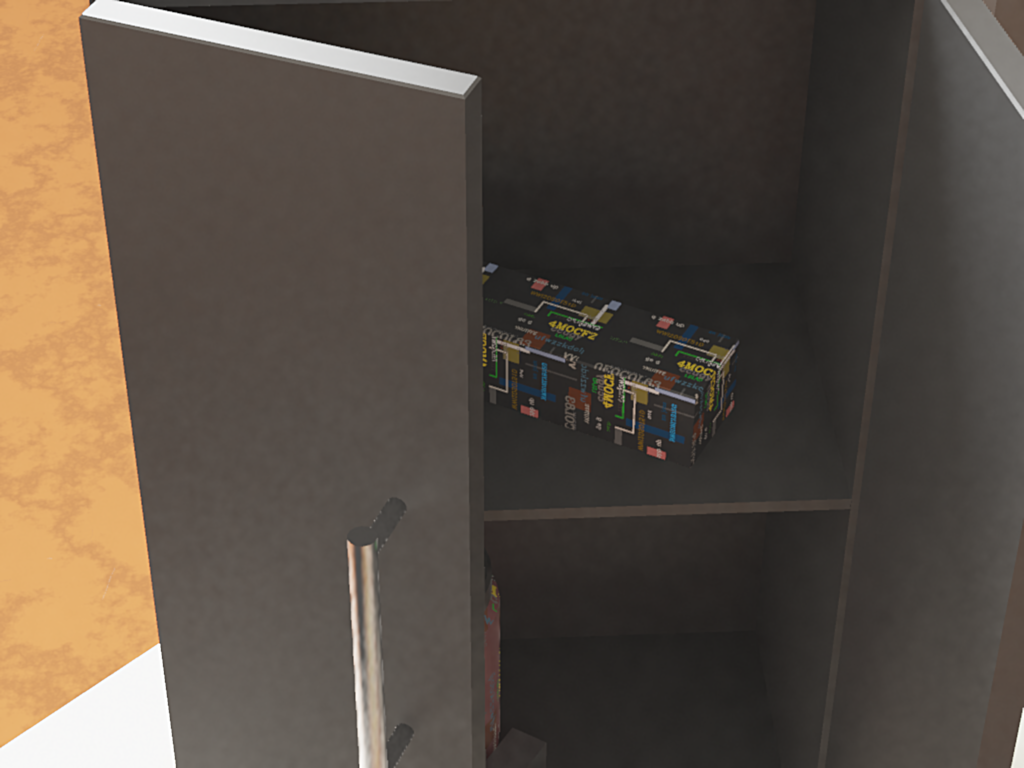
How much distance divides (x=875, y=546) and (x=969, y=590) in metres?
0.105

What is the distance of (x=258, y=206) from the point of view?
786 mm

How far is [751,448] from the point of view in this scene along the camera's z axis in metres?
0.963

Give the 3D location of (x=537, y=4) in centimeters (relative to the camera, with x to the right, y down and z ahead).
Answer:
(1.1, -16.2, 97.8)

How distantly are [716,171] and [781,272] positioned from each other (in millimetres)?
61

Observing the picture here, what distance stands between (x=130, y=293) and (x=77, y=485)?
149.4cm

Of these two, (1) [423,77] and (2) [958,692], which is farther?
(2) [958,692]

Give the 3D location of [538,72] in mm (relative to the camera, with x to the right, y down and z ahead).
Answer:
(12, -136, 999)

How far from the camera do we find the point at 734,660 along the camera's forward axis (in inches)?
47.27

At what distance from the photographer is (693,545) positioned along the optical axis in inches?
46.36

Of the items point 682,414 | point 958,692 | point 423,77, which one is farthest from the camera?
point 682,414

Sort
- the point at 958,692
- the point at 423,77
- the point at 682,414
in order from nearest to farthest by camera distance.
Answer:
the point at 423,77, the point at 958,692, the point at 682,414

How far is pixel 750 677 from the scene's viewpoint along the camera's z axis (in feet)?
3.908

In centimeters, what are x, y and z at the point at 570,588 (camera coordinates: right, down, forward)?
(3.0, 10.6, 119.2)

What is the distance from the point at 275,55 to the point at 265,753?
1.127 ft

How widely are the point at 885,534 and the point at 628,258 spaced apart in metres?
0.216

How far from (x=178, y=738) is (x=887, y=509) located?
0.319 m

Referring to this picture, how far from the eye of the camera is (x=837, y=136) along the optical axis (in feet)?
3.101

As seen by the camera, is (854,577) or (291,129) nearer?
(291,129)

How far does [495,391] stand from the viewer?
98.1 centimetres

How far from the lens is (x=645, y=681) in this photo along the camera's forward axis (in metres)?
1.189

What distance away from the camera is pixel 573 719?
3.830 ft
